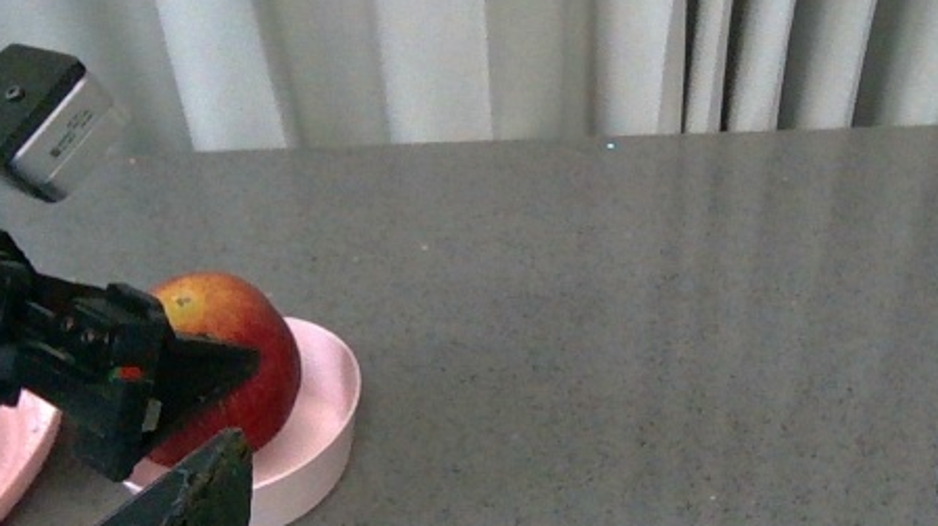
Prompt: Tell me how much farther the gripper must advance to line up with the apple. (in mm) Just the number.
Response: 227

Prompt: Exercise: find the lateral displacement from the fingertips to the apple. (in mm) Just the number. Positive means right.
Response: -145

